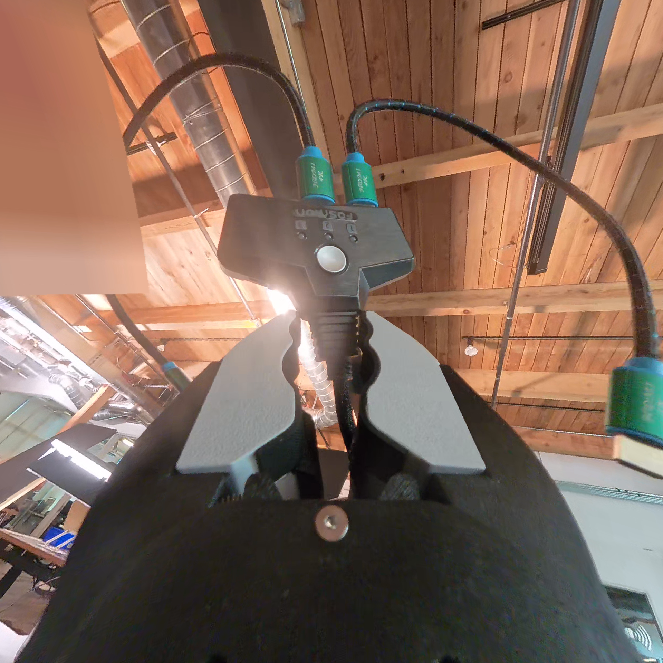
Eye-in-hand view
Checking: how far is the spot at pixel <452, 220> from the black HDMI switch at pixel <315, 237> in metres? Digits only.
2.582
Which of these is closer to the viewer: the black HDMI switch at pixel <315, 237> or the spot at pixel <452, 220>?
black HDMI switch at pixel <315, 237>
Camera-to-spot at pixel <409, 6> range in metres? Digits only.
1.594
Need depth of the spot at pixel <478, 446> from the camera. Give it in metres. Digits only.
0.068
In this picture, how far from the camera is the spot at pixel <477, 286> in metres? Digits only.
2.692
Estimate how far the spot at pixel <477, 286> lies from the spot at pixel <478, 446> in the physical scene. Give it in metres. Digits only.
2.998
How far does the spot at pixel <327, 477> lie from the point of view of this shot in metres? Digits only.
0.776
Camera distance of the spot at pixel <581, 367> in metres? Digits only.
3.039
